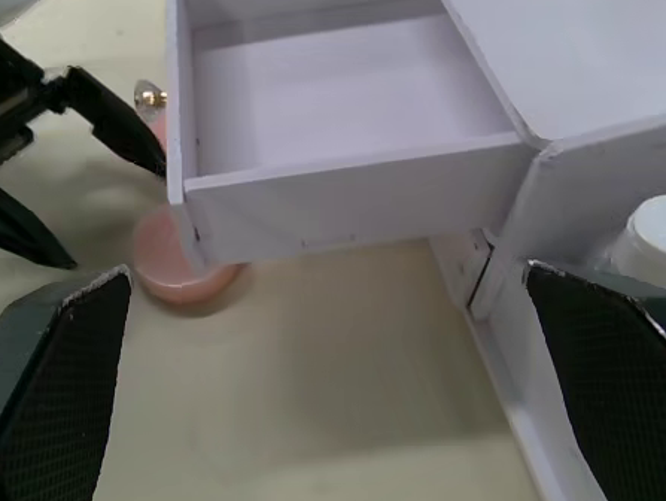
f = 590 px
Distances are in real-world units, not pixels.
**Question:** Calculate the distance from the spot at pixel (584, 209) to the spot at pixel (325, 38). Round it.
**Answer:** 0.14 meters

**Question:** How far back from the lens is the spot at pixel (249, 193)? Round it.
**Answer:** 0.18 meters

**Question:** Tell me if the spot at pixel (325, 38) is beyond 0.12 meters from the camera. Yes or no?
**Answer:** yes

